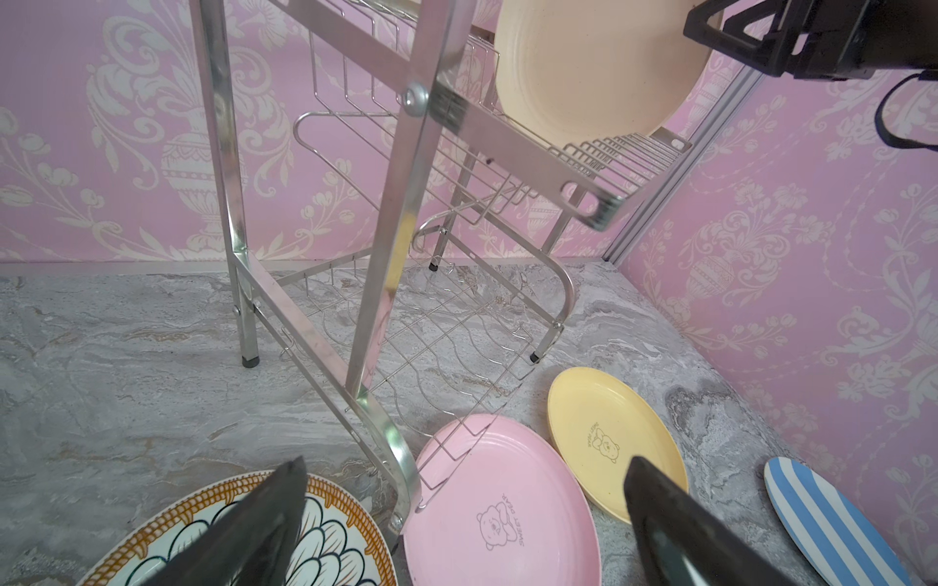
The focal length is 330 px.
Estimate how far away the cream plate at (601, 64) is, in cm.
26.2
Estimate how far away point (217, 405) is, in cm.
32.2
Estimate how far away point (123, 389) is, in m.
0.304
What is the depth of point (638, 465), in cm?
9.0
